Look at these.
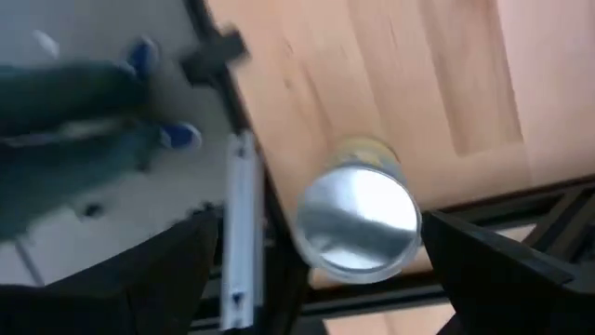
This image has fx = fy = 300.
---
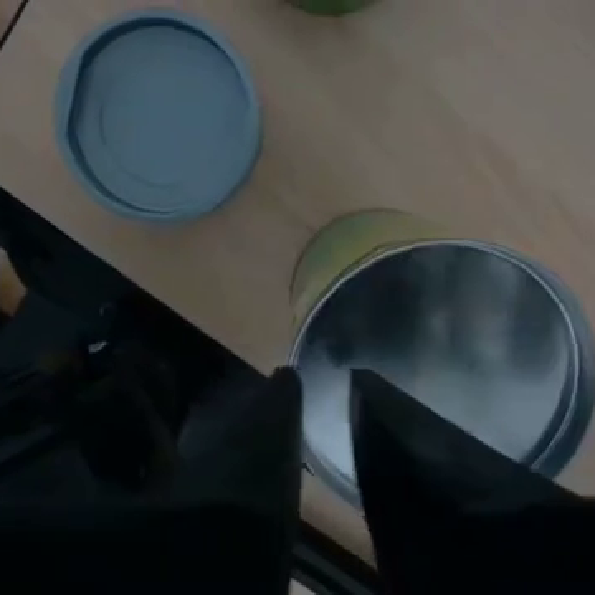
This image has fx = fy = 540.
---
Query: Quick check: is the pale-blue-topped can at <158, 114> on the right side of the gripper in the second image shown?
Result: No.
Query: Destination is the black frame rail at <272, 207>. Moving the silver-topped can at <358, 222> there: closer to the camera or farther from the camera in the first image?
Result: farther
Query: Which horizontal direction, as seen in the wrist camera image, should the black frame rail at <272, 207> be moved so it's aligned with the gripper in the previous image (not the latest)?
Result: right
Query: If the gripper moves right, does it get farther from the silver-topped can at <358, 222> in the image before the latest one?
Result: No.
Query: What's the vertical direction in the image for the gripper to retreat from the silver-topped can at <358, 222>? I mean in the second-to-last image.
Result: up
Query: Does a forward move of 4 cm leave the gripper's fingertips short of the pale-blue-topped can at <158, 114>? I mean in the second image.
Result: Yes.
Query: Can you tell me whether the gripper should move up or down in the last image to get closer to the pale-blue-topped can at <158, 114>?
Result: up
